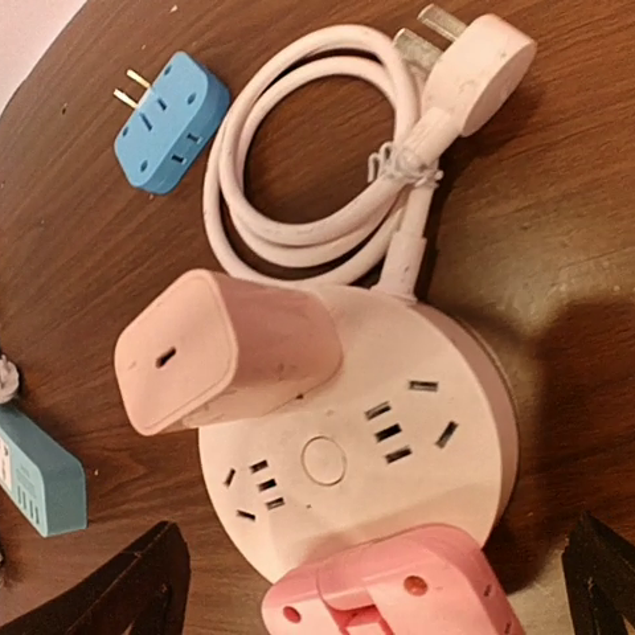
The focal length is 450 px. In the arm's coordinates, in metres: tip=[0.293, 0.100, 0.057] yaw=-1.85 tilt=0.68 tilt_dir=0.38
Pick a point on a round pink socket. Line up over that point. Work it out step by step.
Round pink socket: pixel (364, 451)
Where the gripper would land: (384, 548)
Gap right in the picture ≈ -0.011 m
Gap up in the picture ≈ 0.022 m
Picture right, in the arm's axes = (cos(yaw), sin(yaw)) = (cos(-1.85), sin(-1.85)) = (-0.276, -0.961)
Picture up, in the arm's axes = (-sin(yaw), cos(yaw)) = (0.961, -0.276)
Move = gap right × picture right + gap up × picture up = -0.011 × (-0.276, -0.961) + 0.022 × (0.961, -0.276) = (0.024, 0.004) m
Target = tip + move = (0.293, 0.100) + (0.024, 0.004) = (0.317, 0.104) m
Distance to move = √(0.024² + 0.004²) = 0.024 m
Already lined up (within 0.02 m)? 0.024 ≥ 0.02, so no
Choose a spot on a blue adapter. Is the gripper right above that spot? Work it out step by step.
Blue adapter: pixel (167, 122)
Where the gripper would land: (384, 548)
Gap right in the picture ≈ -0.119 m
Gap up in the picture ≈ 0.156 m
Picture right, in the arm's axes = (cos(yaw), sin(yaw)) = (cos(-1.85), sin(-1.85)) = (-0.276, -0.961)
Picture up, in the arm's axes = (-sin(yaw), cos(yaw)) = (0.961, -0.276)
Move = gap right × picture right + gap up × picture up = -0.119 × (-0.276, -0.961) + 0.156 × (0.961, -0.276) = (0.183, 0.071) m
Target = tip + move = (0.293, 0.100) + (0.183, 0.071) = (0.476, 0.171) m
Distance to move = √(0.183² + 0.071²) = 0.196 m
Lined up (within 0.02 m)? 0.196 ≥ 0.02, so no
